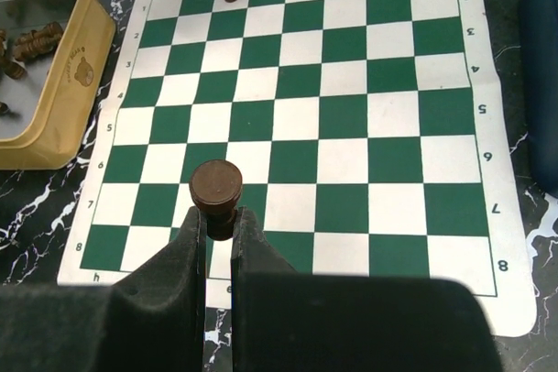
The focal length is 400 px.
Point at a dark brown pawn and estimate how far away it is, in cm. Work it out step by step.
Position in the image: (216, 178)
Opposite edges: (190, 193), (237, 203)
Size in pixels = sqrt((237 - 190)**2 + (203 - 193)**2) = 48 px
Actual size ~ 1.5 cm
Distance from the camera = focal length * actual size / size in pixels = 400 * 1.5 / 48 = 12.5 cm
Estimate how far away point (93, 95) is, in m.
0.39
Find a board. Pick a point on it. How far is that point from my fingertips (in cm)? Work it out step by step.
Where the fingertips would meet: at (224, 218), depth ~ 14.9 cm
Board: at (321, 82), depth ~ 33.0 cm
Ahead = object depth - fingertip depth = 33.0 - 14.9 = 18.1 cm
Right of the fingertips ~ 7.1 cm
Down from the fingertips ~ -9.1 cm
Straight-line distance = sqrt(ahead**2 + right**2 + down**2) = sqrt(18.1**2 + 7.1**2 + (-9.1)**2) = 21.5 cm
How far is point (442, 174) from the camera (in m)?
0.27
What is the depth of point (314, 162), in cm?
30.2
